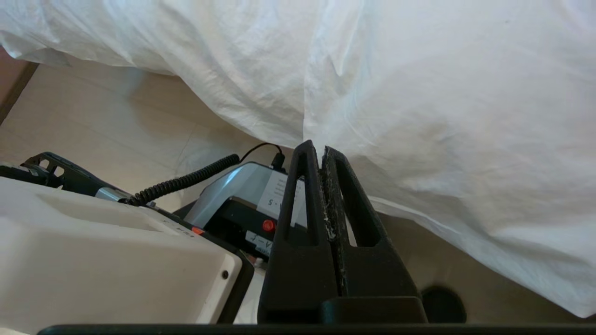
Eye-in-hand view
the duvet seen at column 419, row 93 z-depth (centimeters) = 27.8
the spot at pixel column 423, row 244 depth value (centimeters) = 80.2
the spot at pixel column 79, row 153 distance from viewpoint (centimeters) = 133.5
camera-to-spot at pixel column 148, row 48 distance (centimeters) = 53.8
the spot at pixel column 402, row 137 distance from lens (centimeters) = 30.3
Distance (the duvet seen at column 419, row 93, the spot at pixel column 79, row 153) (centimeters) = 151.4
